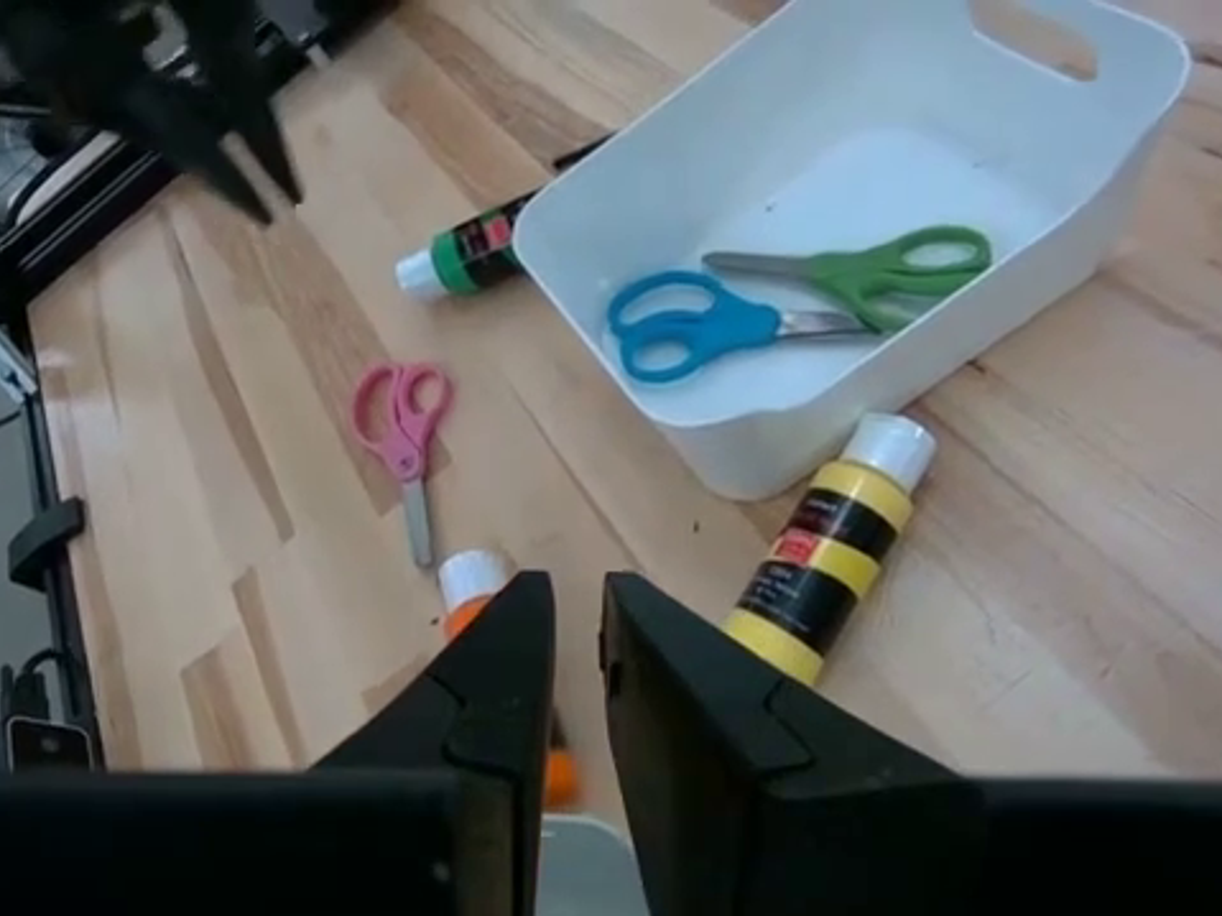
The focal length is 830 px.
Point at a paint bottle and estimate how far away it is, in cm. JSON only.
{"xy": [820, 570], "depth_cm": 27.2}
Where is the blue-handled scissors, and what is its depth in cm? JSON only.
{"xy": [741, 322], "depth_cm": 35.0}
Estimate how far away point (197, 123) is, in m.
0.264
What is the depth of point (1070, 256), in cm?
28.4
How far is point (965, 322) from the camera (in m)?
0.286
